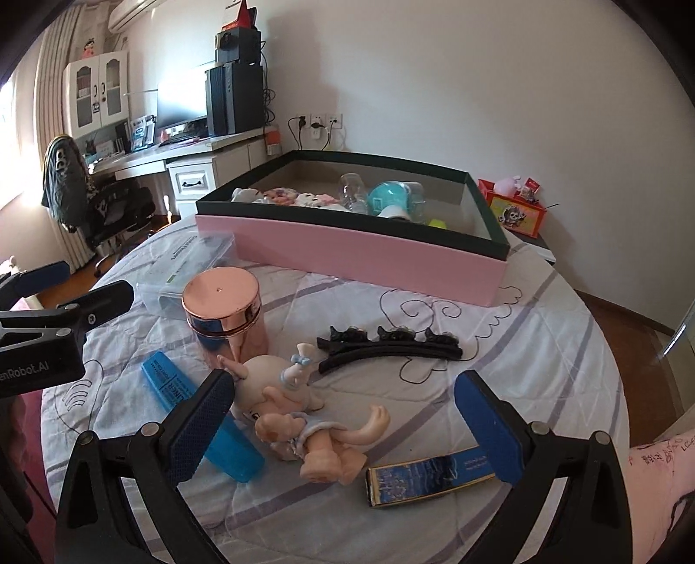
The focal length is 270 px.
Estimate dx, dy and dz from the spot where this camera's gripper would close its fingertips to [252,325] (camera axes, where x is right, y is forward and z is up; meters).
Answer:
(-0.051, 0.011, 0.021)

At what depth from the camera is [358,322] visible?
0.188 metres

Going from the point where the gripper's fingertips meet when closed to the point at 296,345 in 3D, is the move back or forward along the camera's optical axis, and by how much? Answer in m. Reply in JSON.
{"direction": "forward", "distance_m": 0.041}

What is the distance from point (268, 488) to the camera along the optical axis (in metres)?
0.100

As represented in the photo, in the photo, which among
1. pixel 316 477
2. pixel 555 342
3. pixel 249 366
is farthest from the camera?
pixel 555 342

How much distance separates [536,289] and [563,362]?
93 mm

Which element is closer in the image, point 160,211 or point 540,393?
point 540,393

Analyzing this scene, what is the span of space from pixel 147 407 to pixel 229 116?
1.274 m

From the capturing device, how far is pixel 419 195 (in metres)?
0.257

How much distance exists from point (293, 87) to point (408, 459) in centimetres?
154.0

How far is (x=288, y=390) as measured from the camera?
0.112 meters

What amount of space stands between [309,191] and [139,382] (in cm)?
32.8

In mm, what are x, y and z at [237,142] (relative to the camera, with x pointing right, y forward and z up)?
(-482, 1014, 712)

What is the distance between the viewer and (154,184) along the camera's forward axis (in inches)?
67.63

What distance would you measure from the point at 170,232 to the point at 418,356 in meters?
0.317

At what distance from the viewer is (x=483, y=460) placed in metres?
0.100

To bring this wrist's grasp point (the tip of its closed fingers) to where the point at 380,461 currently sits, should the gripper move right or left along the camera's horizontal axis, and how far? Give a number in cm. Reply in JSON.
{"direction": "right", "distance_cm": 1.8}

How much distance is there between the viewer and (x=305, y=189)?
0.374 meters

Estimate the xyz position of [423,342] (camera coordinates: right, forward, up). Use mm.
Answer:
(52, 163, -29)

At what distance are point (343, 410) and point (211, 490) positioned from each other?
85 millimetres

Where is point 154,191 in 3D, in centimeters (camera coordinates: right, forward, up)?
(-160.8, 174.5, 91.0)

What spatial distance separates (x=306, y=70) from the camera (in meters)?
0.991

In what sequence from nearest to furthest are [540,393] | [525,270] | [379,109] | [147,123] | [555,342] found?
[540,393]
[555,342]
[525,270]
[379,109]
[147,123]

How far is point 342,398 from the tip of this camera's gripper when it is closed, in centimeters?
2.5

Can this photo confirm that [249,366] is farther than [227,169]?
No

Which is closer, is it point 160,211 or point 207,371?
point 207,371

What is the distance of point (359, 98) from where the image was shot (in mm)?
1048
